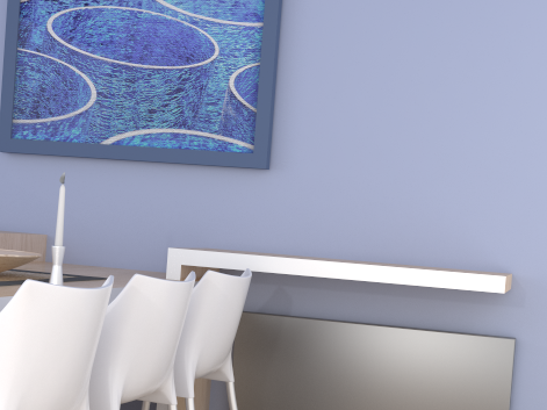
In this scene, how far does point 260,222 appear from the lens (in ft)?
14.4

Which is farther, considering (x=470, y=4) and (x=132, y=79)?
(x=132, y=79)

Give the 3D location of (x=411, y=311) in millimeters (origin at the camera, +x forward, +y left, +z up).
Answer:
(4205, -569, -440)

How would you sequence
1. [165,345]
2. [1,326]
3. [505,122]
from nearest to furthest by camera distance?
1. [1,326]
2. [165,345]
3. [505,122]

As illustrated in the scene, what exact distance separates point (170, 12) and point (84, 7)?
40 centimetres

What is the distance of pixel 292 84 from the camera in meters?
4.39

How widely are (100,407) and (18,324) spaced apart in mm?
641

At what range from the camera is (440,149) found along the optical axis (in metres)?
4.20

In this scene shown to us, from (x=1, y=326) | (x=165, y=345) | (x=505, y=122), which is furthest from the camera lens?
(x=505, y=122)

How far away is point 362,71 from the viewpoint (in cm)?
431

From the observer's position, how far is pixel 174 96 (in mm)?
4457

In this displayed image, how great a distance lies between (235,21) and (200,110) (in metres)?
0.40

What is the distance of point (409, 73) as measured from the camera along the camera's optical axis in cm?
425

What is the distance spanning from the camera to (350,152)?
431 cm

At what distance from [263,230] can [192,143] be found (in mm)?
478

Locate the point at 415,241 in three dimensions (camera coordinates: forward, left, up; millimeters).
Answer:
(4215, -583, -148)

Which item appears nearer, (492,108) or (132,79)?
(492,108)

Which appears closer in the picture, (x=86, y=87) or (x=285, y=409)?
(x=285, y=409)

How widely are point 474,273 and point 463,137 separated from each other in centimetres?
70

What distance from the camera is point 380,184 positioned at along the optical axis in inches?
168

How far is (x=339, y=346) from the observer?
4.20m

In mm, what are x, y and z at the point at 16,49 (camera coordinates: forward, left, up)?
(4674, 1135, 686)

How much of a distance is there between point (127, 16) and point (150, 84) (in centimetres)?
31
